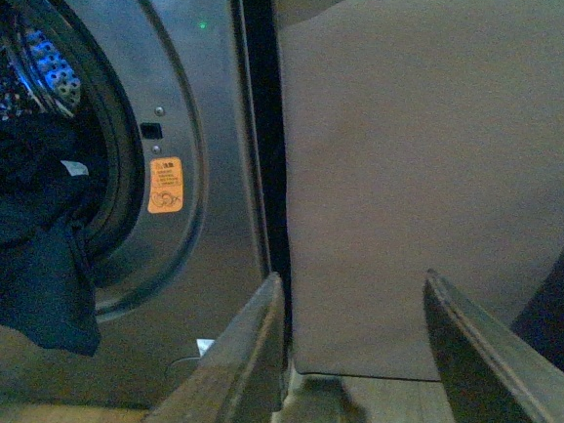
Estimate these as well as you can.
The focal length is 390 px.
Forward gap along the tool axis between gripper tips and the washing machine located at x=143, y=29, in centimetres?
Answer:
Estimated 24.3 centimetres.
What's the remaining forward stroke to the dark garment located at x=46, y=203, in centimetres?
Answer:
The dark garment located at x=46, y=203: 26.4 centimetres.
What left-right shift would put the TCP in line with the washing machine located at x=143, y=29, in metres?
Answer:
Maybe 0.138 metres to the left.
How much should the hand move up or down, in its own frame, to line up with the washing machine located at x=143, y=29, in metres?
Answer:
You'd move 0.030 metres up.
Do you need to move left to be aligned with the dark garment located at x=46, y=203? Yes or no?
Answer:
Yes
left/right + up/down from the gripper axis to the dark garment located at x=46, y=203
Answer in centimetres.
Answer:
Shift 28.5 centimetres to the left and 14.0 centimetres down.
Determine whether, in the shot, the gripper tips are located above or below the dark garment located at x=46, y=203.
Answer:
In the shot, the gripper tips are below the dark garment located at x=46, y=203.
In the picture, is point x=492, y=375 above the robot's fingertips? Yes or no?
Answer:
No.
